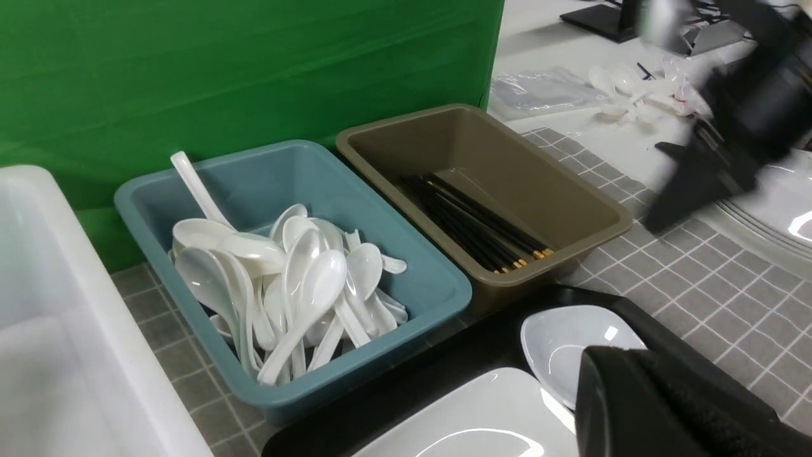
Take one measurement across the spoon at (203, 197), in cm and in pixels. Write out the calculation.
Actual size ≈ 8.2 cm
Edges: (174, 153), (220, 223)
Size in pixels = √((220 − 174)² + (223 − 153)²) = 84 px
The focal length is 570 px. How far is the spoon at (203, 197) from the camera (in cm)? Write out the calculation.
Depth = focal length × actual size ÷ size in pixels = 570 × 8.2 ÷ 84 = 55.6 cm
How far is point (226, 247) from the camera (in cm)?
55.5
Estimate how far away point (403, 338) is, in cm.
46.2
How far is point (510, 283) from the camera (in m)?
0.53
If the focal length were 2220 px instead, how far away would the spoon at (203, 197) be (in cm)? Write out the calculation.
Depth = focal length × actual size ÷ size in pixels = 2220 × 8.2 ÷ 84 = 216.7 cm
